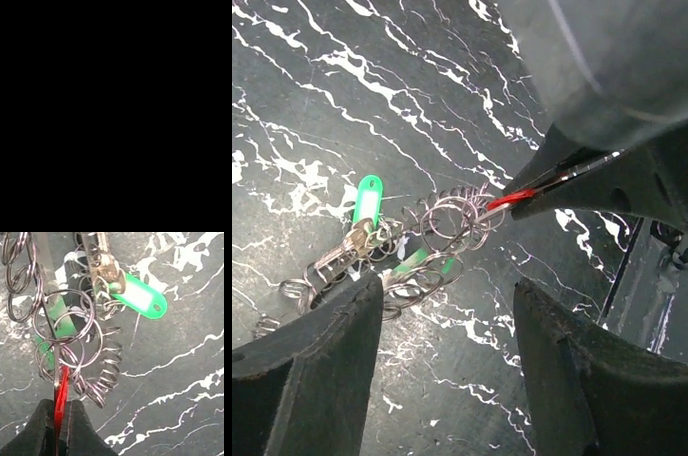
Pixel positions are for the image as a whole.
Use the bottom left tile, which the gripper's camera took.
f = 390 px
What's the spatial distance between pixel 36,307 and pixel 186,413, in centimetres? 14.4 centimetres
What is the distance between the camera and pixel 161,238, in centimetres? 27.5 centimetres
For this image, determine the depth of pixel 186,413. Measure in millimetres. 316 millimetres
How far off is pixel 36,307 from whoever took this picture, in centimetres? 28.0 centimetres
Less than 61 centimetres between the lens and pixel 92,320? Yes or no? yes
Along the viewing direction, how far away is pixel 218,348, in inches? 11.9 inches
